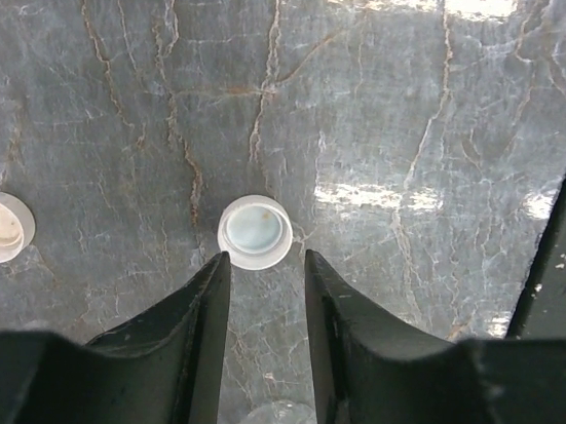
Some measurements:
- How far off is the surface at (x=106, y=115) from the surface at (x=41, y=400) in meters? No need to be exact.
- 0.15 metres
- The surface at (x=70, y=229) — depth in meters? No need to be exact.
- 0.18 metres
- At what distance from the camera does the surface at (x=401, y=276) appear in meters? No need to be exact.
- 0.20 metres
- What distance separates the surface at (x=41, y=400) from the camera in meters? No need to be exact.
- 0.03 metres
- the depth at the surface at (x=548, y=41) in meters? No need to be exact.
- 0.16 metres
